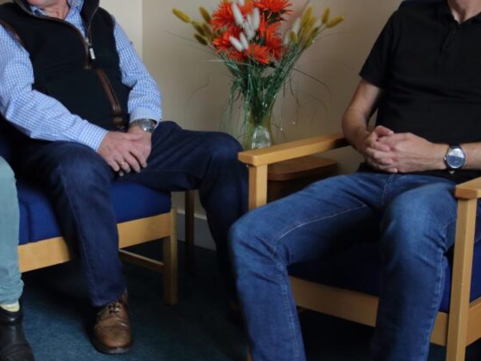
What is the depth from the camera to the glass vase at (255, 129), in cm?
282.0
